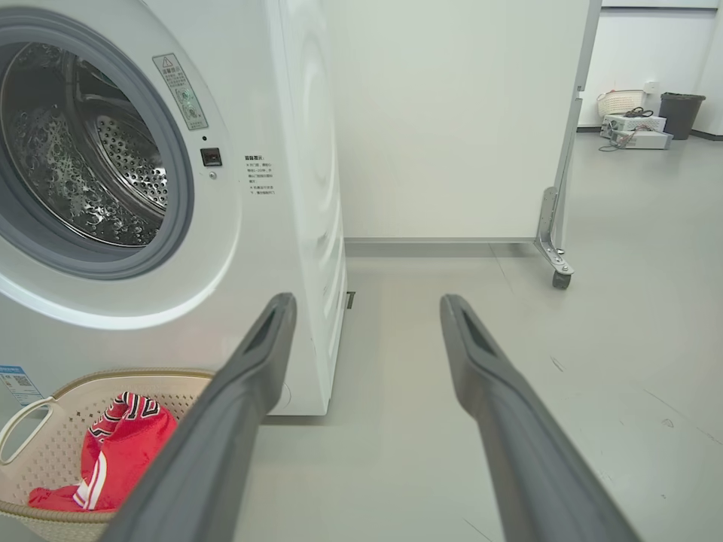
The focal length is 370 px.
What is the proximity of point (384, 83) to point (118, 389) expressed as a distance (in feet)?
2.646

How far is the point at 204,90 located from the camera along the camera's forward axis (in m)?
0.373

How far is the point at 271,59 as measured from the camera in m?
0.352

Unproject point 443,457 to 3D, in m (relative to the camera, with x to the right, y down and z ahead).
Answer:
(0.117, 0.267, 0.513)

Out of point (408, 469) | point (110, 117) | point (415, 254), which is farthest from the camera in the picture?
point (415, 254)

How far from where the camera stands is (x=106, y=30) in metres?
0.356

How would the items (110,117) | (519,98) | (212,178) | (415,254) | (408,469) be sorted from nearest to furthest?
(212,178) → (408,469) → (110,117) → (519,98) → (415,254)

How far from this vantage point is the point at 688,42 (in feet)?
8.870

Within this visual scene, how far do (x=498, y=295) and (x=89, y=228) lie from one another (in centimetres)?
85.0

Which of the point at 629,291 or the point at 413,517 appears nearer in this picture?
the point at 413,517

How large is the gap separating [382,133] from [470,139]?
0.698ft

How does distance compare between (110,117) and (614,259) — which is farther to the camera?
(614,259)

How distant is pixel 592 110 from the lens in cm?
297.4

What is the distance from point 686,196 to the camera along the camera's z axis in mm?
1496

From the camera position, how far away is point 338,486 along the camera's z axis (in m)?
0.481

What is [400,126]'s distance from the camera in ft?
3.027

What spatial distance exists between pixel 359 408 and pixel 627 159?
7.601 ft

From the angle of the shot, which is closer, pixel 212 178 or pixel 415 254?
pixel 212 178

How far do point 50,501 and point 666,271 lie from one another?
130.8cm

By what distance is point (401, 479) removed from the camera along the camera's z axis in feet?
1.597

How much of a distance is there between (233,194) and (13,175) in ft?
1.094

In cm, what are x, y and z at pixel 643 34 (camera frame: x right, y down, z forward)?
(200.2, -168.5, 273.2)

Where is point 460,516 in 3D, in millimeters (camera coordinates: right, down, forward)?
(122, 305, 436)
